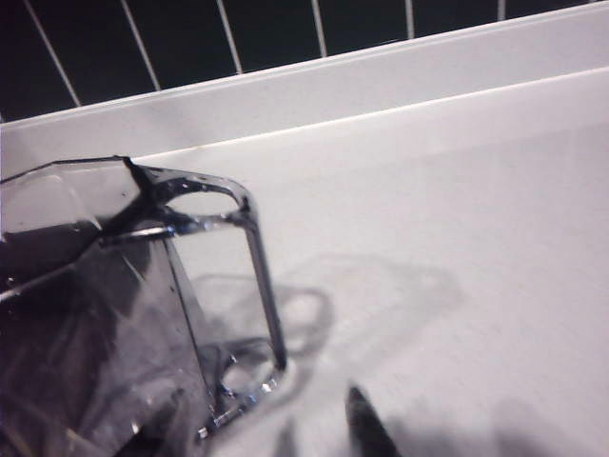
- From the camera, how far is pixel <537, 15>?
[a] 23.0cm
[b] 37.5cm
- [b]
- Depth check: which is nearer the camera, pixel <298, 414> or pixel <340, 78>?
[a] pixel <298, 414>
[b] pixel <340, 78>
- [a]
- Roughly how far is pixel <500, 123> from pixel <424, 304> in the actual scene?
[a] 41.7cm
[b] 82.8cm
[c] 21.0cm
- [c]
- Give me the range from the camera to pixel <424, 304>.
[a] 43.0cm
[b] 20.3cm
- [b]
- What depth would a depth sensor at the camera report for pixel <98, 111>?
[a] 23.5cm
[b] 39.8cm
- [b]
